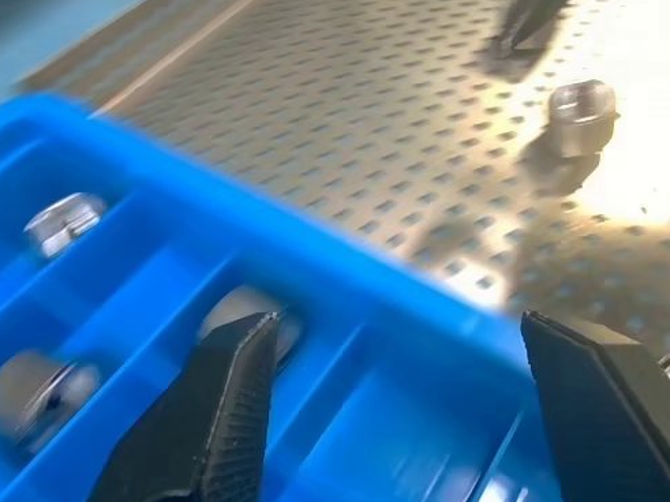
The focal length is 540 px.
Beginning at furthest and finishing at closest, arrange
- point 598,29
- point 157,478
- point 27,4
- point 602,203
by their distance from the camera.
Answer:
point 27,4, point 598,29, point 602,203, point 157,478

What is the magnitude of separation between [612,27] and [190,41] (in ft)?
0.89

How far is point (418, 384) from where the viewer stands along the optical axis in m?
0.18

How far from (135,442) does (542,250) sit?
8.43 inches

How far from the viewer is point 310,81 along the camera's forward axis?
1.095 feet

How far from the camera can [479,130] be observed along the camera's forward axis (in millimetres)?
296

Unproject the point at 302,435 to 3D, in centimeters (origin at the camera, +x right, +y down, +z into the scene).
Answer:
(-1.1, 6.1, 17.4)

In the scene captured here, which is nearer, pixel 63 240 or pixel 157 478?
pixel 157 478

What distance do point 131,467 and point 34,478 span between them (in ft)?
0.41

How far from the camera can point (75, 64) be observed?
0.33 m

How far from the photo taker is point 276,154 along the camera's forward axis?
29.6cm

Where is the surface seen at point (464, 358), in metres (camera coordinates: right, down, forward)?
(0.039, 0.033, 0.160)

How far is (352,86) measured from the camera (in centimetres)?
32.6

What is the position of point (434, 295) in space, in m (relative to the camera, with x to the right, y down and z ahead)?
(0.030, 0.014, 0.162)

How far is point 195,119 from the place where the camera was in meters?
0.32

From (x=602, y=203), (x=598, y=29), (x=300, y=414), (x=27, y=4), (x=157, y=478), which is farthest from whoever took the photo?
(x=27, y=4)

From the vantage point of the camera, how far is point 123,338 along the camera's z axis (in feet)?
0.70

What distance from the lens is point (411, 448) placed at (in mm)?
178

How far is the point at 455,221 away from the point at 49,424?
18.8 cm

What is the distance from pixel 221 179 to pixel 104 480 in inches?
5.93

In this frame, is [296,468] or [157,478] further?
[296,468]

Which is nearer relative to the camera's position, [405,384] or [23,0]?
[405,384]

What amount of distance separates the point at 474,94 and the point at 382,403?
7.83 inches
